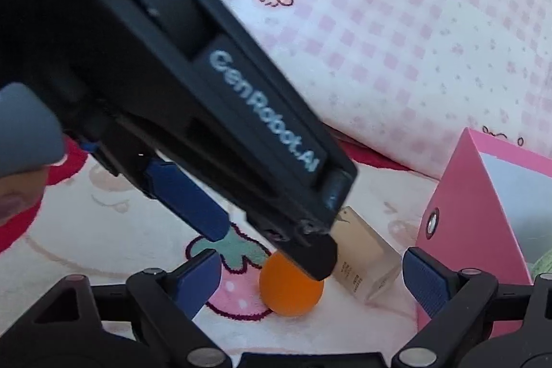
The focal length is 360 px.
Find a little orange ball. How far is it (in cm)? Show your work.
Pixel: (289, 292)
Opposite edges: (261, 271), (313, 307)
Span in pixels = sqrt((313 - 261)**2 + (307 - 271)**2) = 63 px
Actual span ~ 3.8 cm
Depth = focal length * actual span / span in pixels = 360 * 3.8 / 63 = 21.7 cm
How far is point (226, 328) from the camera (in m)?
0.19
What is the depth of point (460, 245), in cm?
20.4
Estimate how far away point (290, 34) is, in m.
0.32
